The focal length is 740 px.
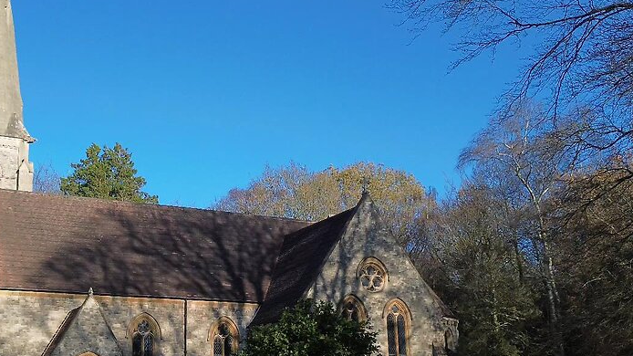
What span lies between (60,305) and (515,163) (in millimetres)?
19993

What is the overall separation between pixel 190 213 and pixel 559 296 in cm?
1721

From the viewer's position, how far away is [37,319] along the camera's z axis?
27.1 metres

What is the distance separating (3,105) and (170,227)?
11737 millimetres

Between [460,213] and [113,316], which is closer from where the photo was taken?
[113,316]

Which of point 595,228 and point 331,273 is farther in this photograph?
point 331,273

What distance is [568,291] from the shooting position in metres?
32.3

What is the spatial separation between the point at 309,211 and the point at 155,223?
23.6 metres

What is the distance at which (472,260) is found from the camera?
124ft

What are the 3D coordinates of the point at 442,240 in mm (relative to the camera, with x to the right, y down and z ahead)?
(7130, 3618, 43696)

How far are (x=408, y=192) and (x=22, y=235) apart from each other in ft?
110

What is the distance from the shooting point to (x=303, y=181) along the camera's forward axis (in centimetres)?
5861

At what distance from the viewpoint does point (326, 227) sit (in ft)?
107

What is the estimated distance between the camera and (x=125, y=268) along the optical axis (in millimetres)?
30149

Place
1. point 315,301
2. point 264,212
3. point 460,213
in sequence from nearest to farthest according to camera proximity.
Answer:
point 315,301 → point 460,213 → point 264,212

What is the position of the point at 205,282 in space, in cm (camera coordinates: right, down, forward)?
(-473, 445, 3126)

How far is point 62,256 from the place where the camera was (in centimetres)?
2933

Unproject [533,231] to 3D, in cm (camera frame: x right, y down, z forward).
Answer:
(972, 247, 3519)

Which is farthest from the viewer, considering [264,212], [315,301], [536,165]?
[264,212]

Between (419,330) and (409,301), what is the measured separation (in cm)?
123

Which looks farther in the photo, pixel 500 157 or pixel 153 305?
pixel 500 157

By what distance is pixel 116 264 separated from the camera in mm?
30189

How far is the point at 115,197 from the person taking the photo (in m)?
57.5
